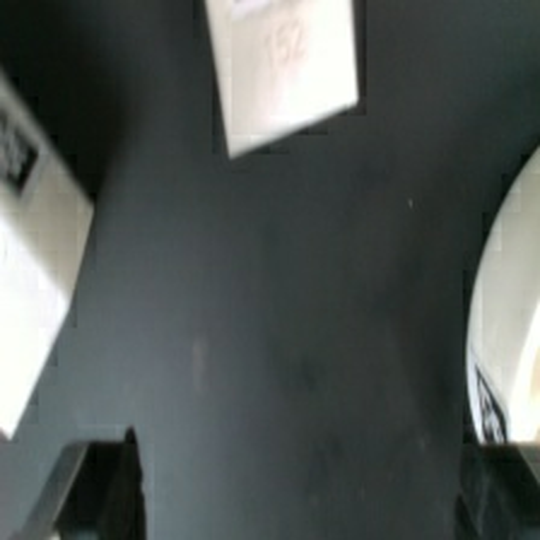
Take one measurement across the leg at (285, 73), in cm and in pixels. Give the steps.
Real size: about 3.7 cm
Endpoints: (219, 79), (358, 67)
Apparent size = sqrt((358 - 219)^2 + (79 - 67)^2) = 140 px
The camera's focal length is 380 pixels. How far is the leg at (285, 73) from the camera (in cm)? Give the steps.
Depth = focal length * real size / apparent size = 380 * 3.7 / 140 = 10.0 cm
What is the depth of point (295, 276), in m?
0.147
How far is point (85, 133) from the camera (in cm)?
13.6
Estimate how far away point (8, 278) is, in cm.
10.8
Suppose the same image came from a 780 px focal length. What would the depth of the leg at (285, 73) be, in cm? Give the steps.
Depth = focal length * real size / apparent size = 780 * 3.7 / 140 = 20.6 cm
